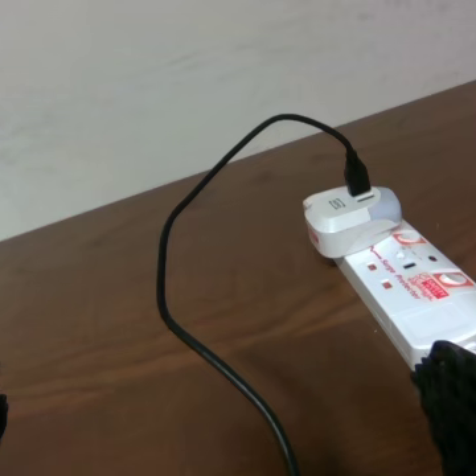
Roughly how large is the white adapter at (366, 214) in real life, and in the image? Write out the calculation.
Real size ≈ 7.0 cm
Edges: (309, 230), (400, 205)
Size in the image = √((400 - 309)² + (230 - 205)²) = 94 px
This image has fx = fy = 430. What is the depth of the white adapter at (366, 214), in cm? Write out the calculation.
Distance = focal length × real size / size in the image = 430 × 7.0 / 94 = 32.0 cm
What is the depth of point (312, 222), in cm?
33.7
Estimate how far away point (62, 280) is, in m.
0.49
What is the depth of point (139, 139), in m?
0.59
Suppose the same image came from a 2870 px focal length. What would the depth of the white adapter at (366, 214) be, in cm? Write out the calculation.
Distance = focal length × real size / size in the image = 2870 × 7.0 / 94 = 213.7 cm
